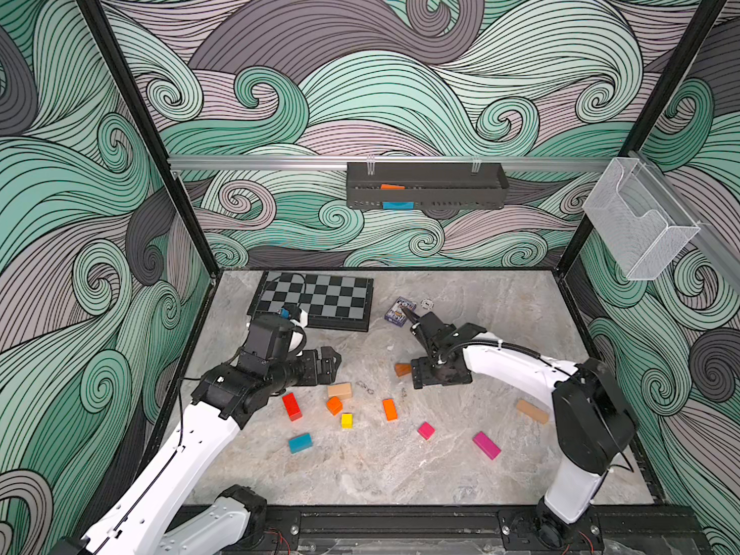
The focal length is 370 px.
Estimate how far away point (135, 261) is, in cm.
87.5
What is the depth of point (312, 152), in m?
0.970
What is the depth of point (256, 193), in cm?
107.4
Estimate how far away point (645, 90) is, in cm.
84.1
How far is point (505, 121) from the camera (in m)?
0.908
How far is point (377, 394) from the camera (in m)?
0.950
